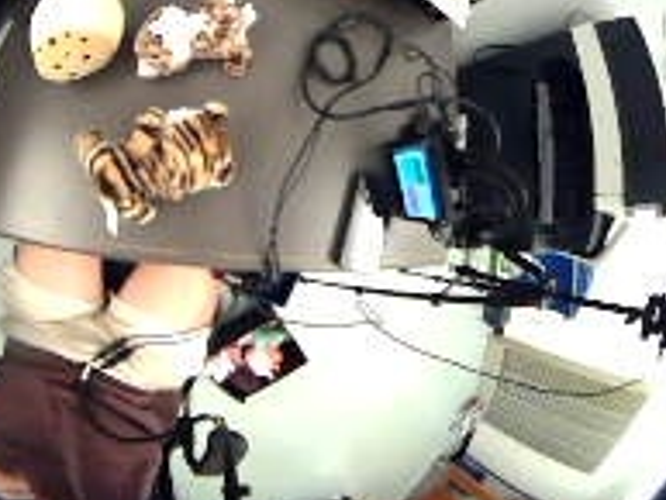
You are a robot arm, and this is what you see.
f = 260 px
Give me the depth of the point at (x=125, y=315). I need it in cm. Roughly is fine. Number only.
41

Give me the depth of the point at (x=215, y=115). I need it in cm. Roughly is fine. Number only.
22

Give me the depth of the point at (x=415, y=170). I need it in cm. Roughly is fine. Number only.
36

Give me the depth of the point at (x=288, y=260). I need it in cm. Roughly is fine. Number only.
37

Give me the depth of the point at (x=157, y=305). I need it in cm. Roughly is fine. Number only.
42

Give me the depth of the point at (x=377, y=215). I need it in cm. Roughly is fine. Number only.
41

